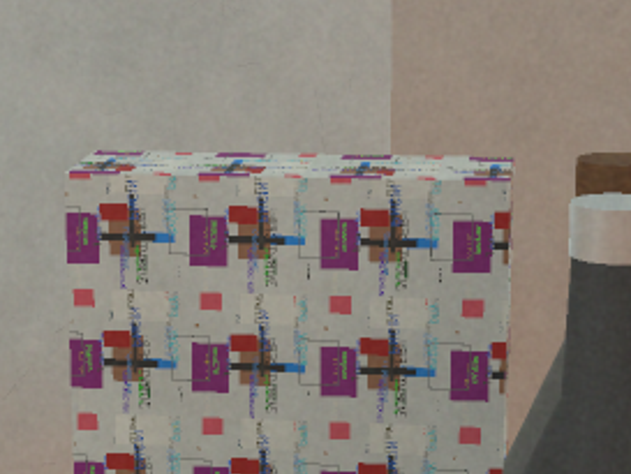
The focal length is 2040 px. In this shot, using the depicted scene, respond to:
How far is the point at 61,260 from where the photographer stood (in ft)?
4.333

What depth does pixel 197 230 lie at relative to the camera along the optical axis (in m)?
0.851

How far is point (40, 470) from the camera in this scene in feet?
4.396

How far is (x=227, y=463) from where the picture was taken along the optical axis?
2.854 ft

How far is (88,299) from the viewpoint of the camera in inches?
33.96

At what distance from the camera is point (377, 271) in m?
0.845

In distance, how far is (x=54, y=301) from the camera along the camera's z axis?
1.324m
